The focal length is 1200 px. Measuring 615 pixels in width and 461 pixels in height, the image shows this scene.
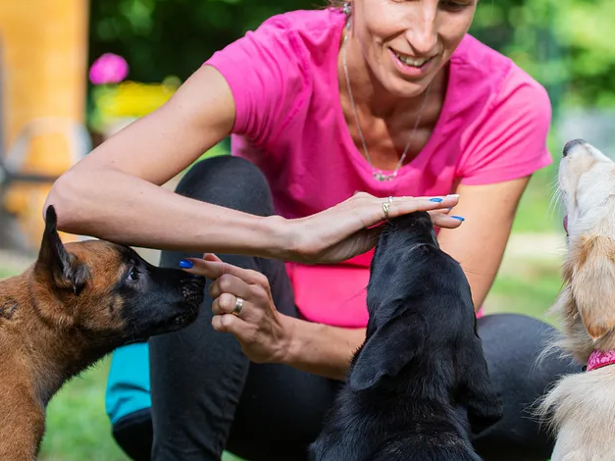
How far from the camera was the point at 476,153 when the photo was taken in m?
3.35

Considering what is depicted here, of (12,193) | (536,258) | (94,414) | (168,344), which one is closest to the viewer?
(168,344)

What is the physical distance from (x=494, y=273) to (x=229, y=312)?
826 mm

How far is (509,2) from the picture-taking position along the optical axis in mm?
18891

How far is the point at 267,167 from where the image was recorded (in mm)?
3522

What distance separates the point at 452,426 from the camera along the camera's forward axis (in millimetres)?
2612

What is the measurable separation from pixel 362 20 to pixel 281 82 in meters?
0.27

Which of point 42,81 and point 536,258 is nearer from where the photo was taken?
point 42,81

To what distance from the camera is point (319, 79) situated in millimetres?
3336

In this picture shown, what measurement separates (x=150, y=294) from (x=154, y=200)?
44 cm

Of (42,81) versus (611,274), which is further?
(42,81)

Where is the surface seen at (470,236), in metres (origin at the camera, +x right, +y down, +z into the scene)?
(0.44, 0.02, 3.24)

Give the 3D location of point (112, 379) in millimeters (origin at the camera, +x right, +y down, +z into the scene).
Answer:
(-598, 457, 3721)

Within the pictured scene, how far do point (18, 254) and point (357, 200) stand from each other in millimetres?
7713

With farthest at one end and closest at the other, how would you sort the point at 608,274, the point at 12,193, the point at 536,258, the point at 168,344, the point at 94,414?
1. the point at 536,258
2. the point at 12,193
3. the point at 94,414
4. the point at 168,344
5. the point at 608,274

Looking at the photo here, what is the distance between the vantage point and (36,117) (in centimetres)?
1122

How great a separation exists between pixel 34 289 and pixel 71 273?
0.40ft

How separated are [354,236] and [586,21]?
18.3 m

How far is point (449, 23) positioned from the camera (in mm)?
3063

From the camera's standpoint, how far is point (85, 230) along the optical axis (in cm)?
298

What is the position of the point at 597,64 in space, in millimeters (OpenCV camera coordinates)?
(5337, -3063, 21800)

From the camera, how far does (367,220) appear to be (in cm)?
280

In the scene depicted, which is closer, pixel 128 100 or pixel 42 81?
pixel 42 81
